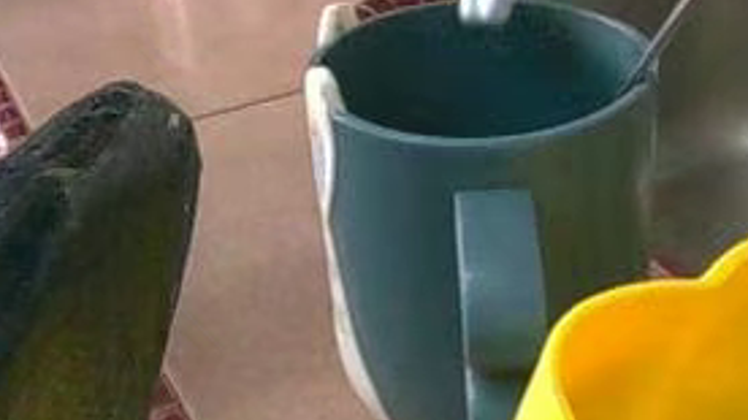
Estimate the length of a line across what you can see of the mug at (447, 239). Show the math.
Physical size ~ 7.3 cm
Edge pixels: (326, 244), (646, 231)
Size in the image = sqrt((646 - 326)**2 + (244 - 231)**2) = 320 px
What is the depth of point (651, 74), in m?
0.242
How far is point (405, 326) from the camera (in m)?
0.238
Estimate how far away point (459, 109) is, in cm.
29.9
